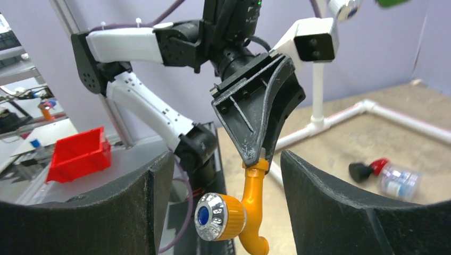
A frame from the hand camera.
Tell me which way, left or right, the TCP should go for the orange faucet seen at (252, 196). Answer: right
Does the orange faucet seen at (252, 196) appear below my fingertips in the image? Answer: yes
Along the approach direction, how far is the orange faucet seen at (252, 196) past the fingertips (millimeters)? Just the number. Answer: 7
